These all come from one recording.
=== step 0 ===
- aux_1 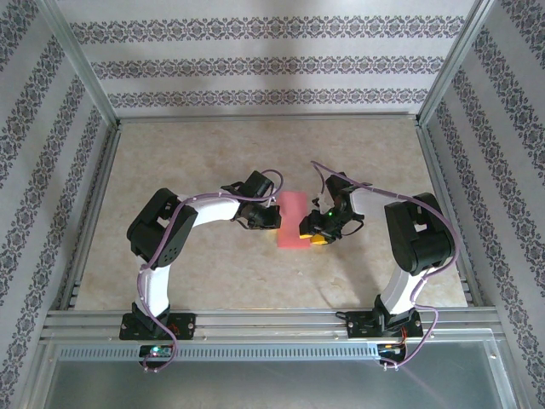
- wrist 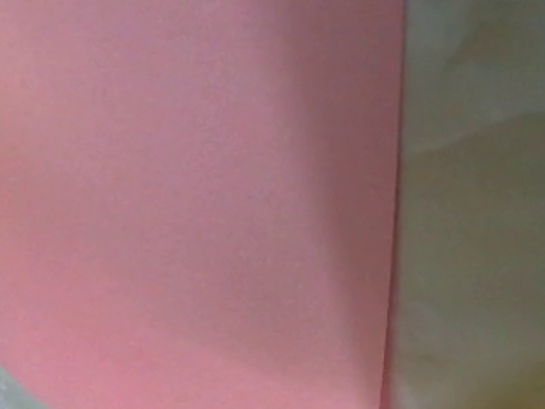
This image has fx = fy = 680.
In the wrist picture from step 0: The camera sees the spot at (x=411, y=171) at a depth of 6.9cm.
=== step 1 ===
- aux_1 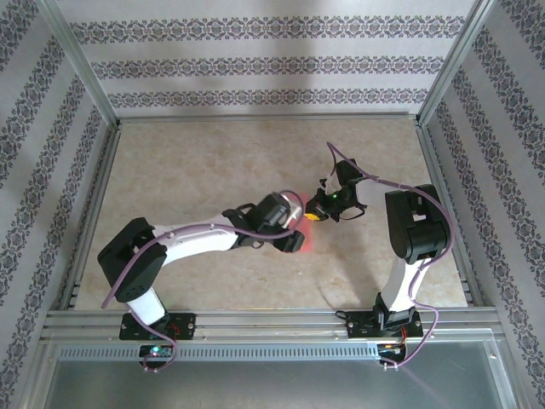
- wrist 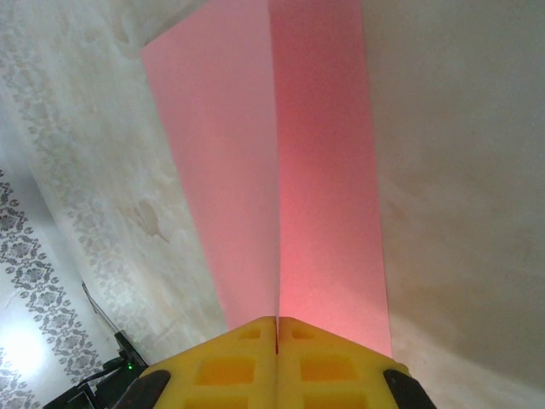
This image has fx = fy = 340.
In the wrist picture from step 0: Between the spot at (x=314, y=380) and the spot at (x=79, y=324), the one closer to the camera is the spot at (x=314, y=380).
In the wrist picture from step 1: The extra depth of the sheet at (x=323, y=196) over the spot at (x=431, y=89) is 2.9cm.
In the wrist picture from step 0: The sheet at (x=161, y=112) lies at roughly 8.6cm from the camera.
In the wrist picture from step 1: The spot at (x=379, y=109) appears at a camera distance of 7.1cm.
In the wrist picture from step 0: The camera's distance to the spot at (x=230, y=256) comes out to 9.3cm.
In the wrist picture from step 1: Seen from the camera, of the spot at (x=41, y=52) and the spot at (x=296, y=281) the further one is the spot at (x=41, y=52).
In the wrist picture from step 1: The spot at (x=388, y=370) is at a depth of 6.3cm.
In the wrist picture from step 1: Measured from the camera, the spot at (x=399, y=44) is 6.3cm away.
